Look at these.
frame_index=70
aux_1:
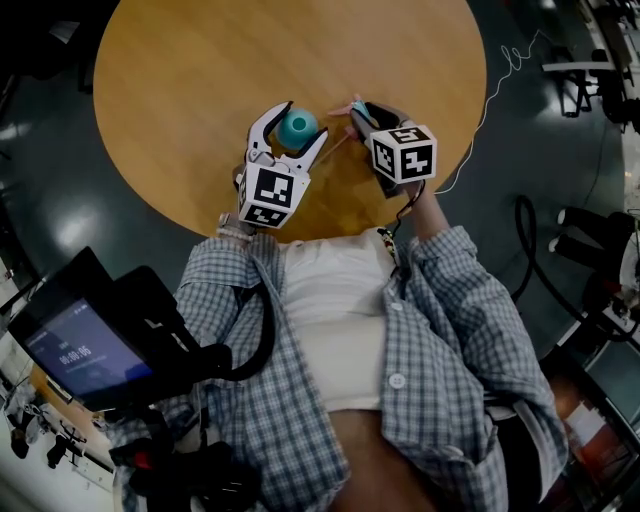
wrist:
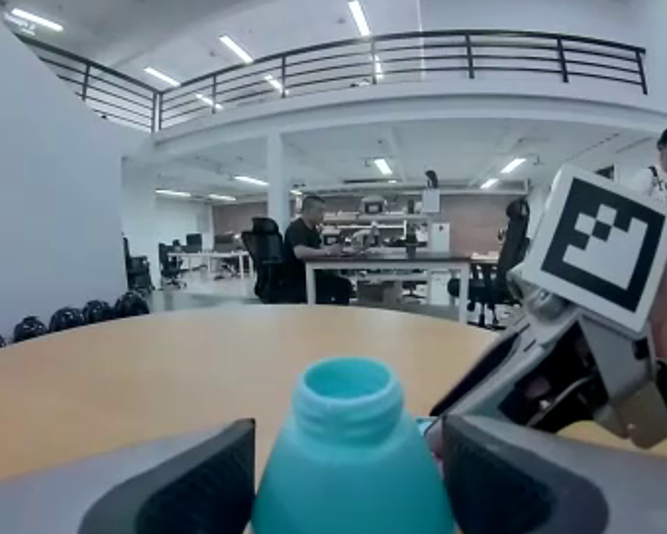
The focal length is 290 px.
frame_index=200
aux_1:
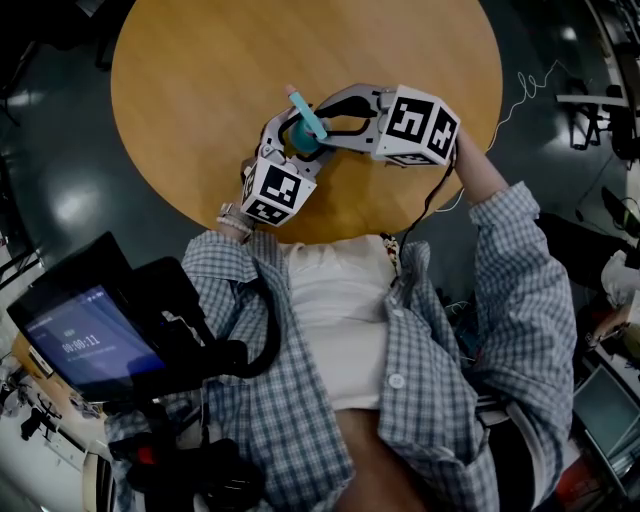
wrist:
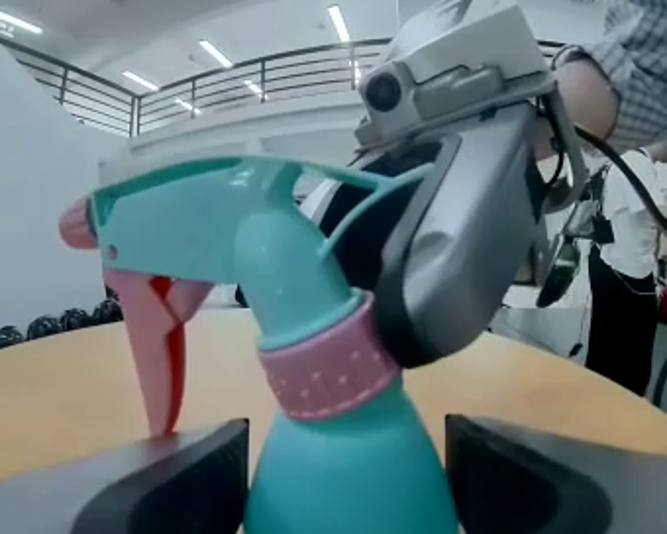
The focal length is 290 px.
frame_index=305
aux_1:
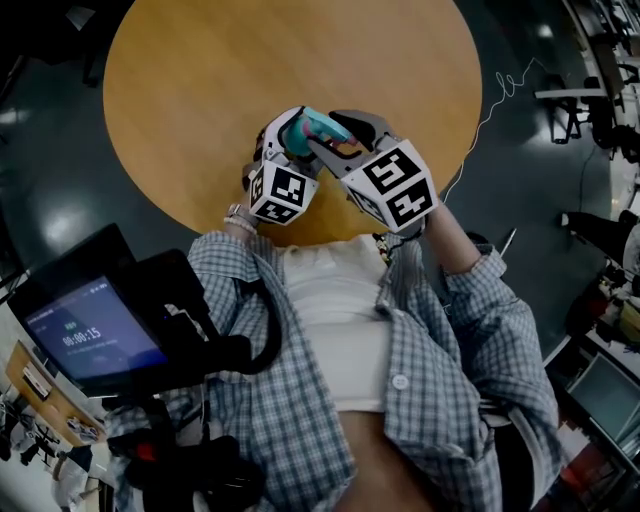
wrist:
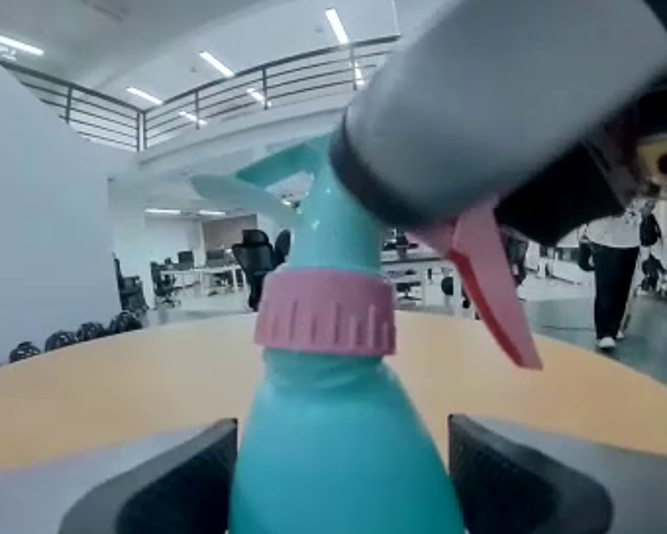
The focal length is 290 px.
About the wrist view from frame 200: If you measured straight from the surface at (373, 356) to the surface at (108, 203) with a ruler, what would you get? 0.101 m
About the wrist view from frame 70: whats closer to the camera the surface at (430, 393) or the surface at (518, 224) the surface at (430, 393)
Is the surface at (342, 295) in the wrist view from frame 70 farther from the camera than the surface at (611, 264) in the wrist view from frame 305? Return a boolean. true
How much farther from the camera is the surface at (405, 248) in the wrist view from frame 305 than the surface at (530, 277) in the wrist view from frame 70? 1.772 m
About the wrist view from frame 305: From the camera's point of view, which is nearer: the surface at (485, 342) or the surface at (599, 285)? the surface at (485, 342)
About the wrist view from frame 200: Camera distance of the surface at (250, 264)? 0.069 m
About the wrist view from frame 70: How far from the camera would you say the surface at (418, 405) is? 0.291 m
